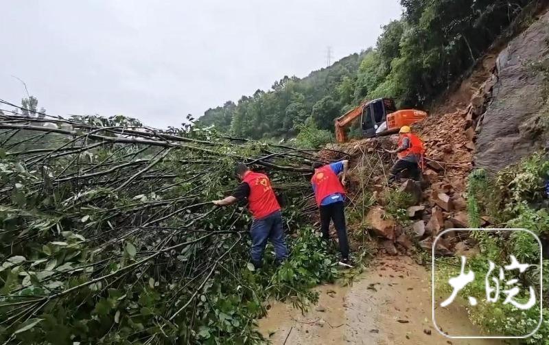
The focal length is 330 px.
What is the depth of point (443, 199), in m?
3.908
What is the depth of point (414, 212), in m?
3.906
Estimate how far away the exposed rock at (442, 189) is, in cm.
424.6
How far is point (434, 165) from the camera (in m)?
4.758
